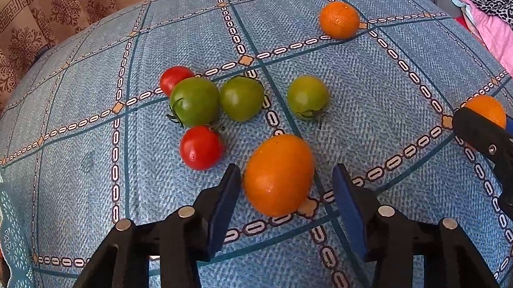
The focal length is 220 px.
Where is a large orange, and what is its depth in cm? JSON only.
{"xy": [278, 175], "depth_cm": 9.9}
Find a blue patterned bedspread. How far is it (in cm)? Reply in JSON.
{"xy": [378, 93], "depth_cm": 16.0}
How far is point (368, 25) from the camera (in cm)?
20.9
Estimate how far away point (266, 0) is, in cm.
25.6
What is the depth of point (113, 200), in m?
0.113
